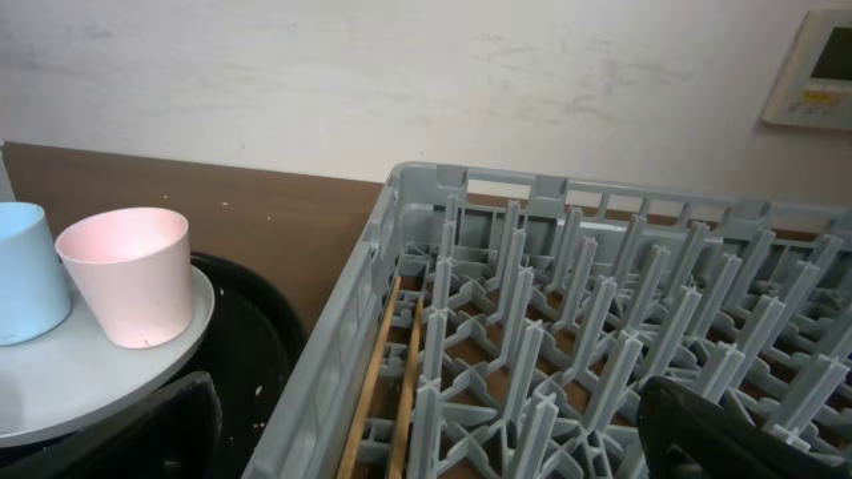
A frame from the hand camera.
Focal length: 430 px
**Question:** Which is closest to the pincers, the pink cup at <123, 248> or the wooden stick at <353, 441>?
**Answer:** The wooden stick.

**Question:** How should I move, left or right, to get my gripper in line with the light-blue cup at <33, 288>?
**Answer:** Left.

**Question:** Tell me how much farther the gripper must advance to line up with the light-blue cup at <33, 288>. Answer in m.
**Answer:** Approximately 0.188 m.

